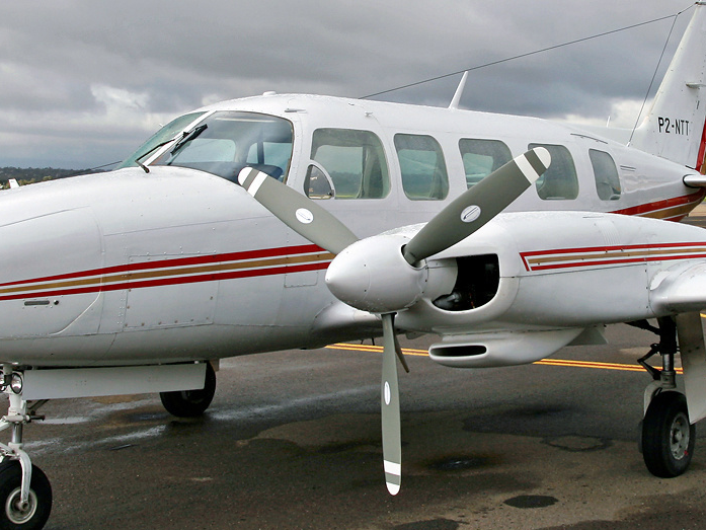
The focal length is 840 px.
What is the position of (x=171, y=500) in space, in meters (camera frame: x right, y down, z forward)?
(-1.33, 1.73, 6.22)

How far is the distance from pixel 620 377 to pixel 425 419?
10.2 ft

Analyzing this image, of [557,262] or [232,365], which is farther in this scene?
[232,365]

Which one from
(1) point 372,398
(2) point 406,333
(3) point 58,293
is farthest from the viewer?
(1) point 372,398

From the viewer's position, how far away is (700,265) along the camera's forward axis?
21.6ft

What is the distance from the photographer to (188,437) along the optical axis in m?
7.99

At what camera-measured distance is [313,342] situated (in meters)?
6.67

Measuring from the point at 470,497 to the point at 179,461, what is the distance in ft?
8.39

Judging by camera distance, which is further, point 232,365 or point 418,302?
point 232,365

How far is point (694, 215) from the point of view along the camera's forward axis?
209 feet

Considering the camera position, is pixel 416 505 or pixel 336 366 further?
pixel 336 366

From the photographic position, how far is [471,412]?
28.6 ft

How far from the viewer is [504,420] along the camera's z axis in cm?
841

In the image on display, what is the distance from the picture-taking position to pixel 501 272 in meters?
5.55

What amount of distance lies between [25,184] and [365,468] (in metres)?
3.41

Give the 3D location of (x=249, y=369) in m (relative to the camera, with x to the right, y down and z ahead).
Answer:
(-1.38, 1.40, 11.30)

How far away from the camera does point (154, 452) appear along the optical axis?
748 cm

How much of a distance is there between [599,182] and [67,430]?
5945mm

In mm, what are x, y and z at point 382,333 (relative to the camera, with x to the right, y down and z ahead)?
(224, 518, 6314)

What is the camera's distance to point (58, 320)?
524 cm

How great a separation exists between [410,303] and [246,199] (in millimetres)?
1468

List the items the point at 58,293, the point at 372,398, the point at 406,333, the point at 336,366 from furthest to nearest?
the point at 336,366 > the point at 372,398 > the point at 406,333 > the point at 58,293

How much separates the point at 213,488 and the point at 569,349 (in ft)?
23.9
